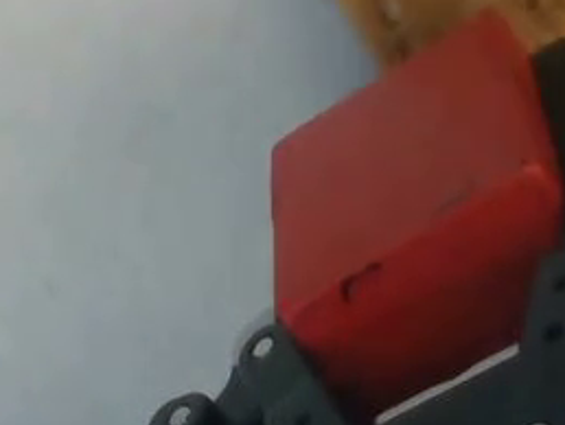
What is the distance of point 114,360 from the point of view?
43.1 cm

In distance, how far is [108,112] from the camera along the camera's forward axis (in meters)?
0.378

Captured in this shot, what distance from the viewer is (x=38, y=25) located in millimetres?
363

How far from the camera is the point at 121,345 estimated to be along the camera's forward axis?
42.7cm

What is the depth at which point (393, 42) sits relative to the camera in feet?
0.957

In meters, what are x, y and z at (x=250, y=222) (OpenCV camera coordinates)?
(-0.009, 0.003, 0.398)

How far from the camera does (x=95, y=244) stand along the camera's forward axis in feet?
1.324

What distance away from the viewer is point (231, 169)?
1.273 feet

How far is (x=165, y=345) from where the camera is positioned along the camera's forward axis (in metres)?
0.427

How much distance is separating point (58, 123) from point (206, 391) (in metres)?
0.109

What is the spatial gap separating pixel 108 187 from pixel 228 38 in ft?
0.197

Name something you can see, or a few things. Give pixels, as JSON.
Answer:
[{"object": "red block", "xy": [417, 207]}]

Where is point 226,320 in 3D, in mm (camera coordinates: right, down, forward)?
(-18, 34, 421)
